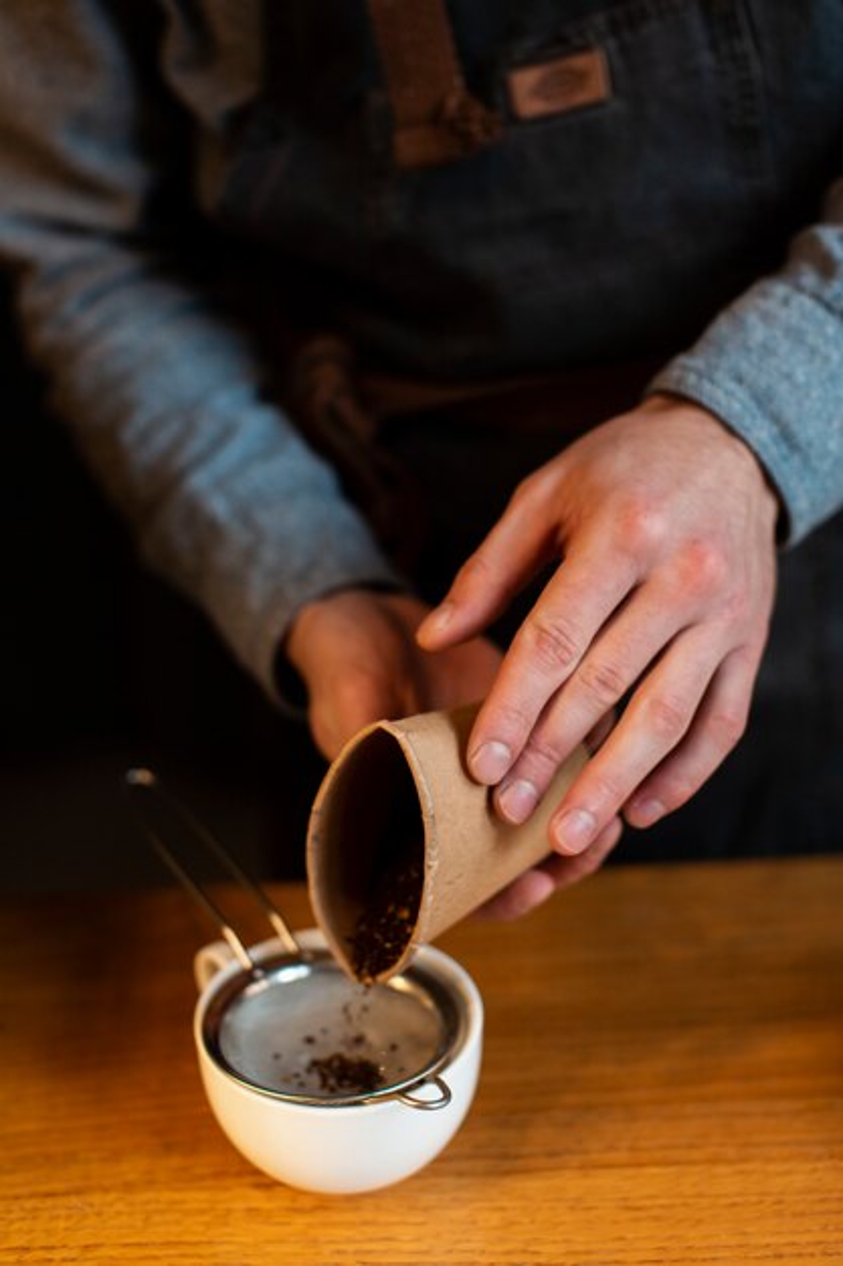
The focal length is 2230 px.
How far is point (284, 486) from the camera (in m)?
0.927
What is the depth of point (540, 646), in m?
0.704
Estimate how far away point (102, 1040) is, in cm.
78.1
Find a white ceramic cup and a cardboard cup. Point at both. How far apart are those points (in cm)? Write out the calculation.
White ceramic cup: pixel (330, 1125), depth ≈ 67.7 cm
Cardboard cup: pixel (423, 816), depth ≈ 66.8 cm
Gap in the image plane ≈ 9.9 cm
Depth gap = 67.7 - 66.8 = 0.9 cm
Distance = √(gap in the image plane² + depth gap²) = √(9.9² + 0.9²) = 9.9 cm
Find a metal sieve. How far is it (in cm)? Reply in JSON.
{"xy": [308, 1000], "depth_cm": 74.9}
